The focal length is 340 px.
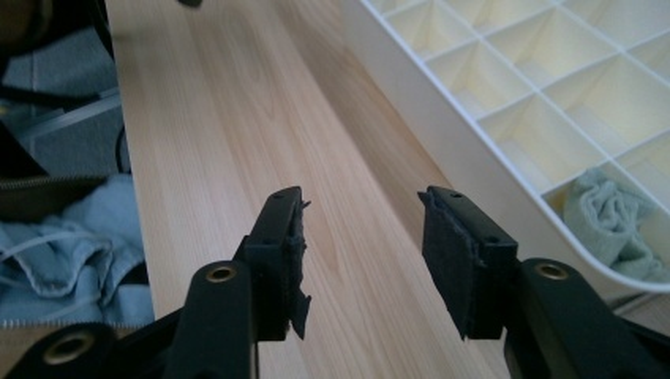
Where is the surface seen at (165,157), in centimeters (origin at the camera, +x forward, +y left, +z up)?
(28.6, 14.1, 2.8)

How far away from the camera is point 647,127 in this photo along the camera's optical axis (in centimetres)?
22.0

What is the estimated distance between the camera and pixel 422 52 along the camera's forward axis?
11.70 inches

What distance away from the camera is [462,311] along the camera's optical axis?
75 mm

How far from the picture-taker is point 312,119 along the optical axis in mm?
284

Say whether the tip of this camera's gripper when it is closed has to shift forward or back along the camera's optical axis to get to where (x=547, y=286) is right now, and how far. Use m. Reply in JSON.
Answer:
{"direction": "back", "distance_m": 0.050}

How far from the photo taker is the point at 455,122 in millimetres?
184

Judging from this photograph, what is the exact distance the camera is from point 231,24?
0.356 m

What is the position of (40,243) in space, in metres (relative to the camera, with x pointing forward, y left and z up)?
(0.290, 0.250, -0.046)

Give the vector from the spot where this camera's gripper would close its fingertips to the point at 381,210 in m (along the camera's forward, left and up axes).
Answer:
(0.126, -0.024, -0.006)

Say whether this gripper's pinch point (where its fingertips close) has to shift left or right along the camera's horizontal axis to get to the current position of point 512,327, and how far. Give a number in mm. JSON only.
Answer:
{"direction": "right", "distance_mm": 27}

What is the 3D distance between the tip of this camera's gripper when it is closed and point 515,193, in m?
0.091

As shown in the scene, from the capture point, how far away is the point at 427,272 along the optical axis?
0.705ft

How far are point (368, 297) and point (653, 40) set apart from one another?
0.244 m

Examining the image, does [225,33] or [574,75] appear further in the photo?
[225,33]

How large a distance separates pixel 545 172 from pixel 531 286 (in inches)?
7.99

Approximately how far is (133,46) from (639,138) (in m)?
0.453

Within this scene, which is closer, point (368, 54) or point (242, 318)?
point (242, 318)

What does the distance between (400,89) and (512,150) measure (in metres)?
0.092

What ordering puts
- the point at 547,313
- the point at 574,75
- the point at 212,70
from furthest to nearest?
the point at 212,70, the point at 574,75, the point at 547,313

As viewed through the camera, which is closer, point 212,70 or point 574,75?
point 574,75

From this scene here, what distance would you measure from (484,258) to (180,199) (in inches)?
9.65

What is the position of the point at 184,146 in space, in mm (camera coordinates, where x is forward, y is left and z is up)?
(288, 126, 37)

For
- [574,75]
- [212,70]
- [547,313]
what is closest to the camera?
[547,313]

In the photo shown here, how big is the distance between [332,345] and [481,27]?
29.1 cm

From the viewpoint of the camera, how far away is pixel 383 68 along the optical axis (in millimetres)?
250

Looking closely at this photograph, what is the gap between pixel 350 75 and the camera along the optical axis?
302 mm
